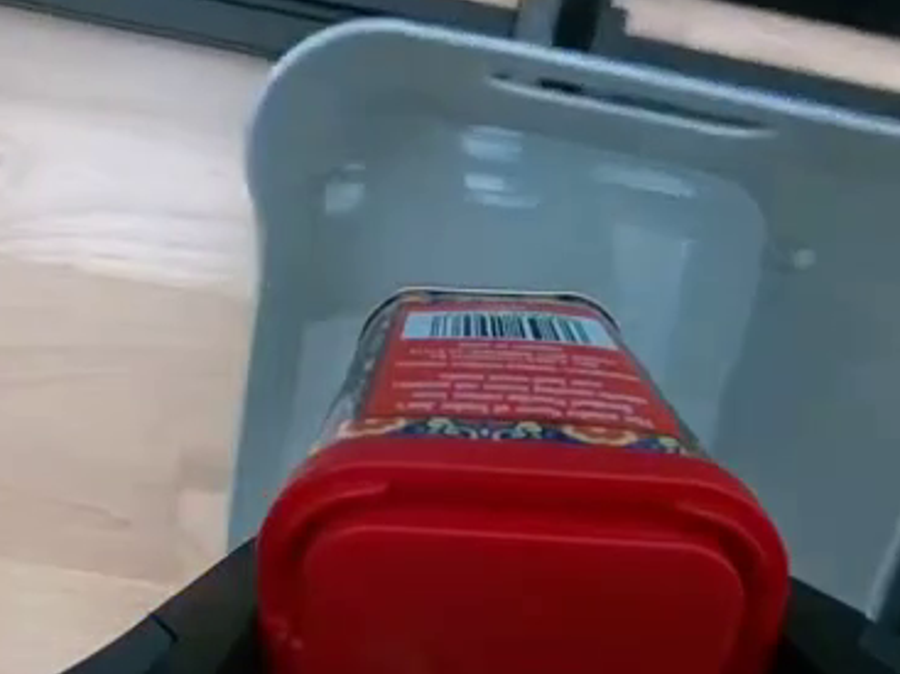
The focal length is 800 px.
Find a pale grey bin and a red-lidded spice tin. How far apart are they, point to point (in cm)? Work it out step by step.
Pale grey bin: pixel (783, 229), depth ≈ 20.1 cm
Red-lidded spice tin: pixel (521, 564), depth ≈ 6.6 cm
Difference across the image ≈ 10.4 cm
Depth difference = 20.1 − 6.6 = 13.5 cm
Straight-line distance = √(difference across the image² + depth difference²) = √(10.4² + 13.5²) = 17.0 cm
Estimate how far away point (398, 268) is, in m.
0.21
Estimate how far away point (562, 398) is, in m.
0.08
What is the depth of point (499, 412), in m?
0.08
